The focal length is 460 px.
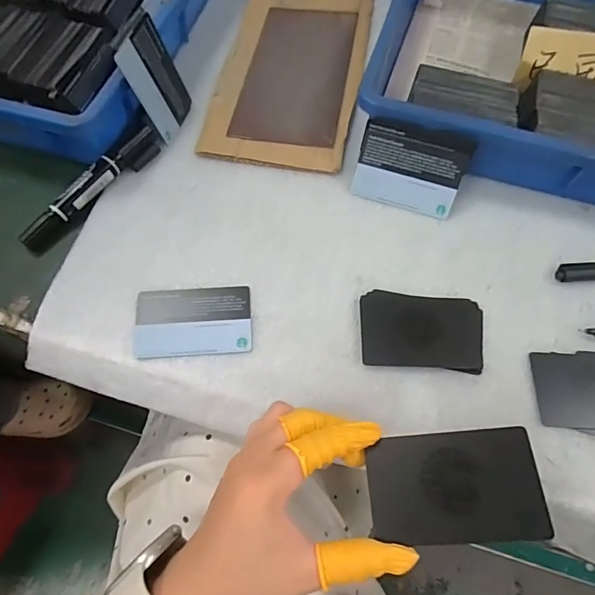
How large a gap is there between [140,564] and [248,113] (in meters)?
0.366

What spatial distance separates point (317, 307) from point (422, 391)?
0.098 m

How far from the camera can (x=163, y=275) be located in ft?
1.166

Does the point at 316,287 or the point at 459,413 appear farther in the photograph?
the point at 316,287

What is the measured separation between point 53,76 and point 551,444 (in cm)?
46.9

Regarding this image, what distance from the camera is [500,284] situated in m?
0.363

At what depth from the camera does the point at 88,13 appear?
40.8 cm

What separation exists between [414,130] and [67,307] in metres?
0.304

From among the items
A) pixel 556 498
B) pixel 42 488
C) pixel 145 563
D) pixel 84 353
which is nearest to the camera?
pixel 145 563

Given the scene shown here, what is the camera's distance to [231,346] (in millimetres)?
334

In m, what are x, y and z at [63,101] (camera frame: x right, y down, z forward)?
(-0.188, -0.158, 0.366)

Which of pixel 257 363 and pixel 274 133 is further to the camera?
pixel 274 133

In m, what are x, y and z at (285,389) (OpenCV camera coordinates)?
(-0.008, 0.065, 0.320)

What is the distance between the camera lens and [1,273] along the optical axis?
352 mm

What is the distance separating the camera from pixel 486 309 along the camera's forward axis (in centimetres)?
35.3

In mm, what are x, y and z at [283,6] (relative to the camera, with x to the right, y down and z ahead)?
(-15, -318, 501)

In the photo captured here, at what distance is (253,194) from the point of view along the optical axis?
0.395m

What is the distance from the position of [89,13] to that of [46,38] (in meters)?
0.048

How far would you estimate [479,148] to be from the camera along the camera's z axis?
361 mm

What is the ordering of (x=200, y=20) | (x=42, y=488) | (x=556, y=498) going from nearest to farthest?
(x=556, y=498) → (x=200, y=20) → (x=42, y=488)

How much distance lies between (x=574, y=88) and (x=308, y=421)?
35.6 cm

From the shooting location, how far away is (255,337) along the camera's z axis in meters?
0.338

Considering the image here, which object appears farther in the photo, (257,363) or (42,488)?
(42,488)
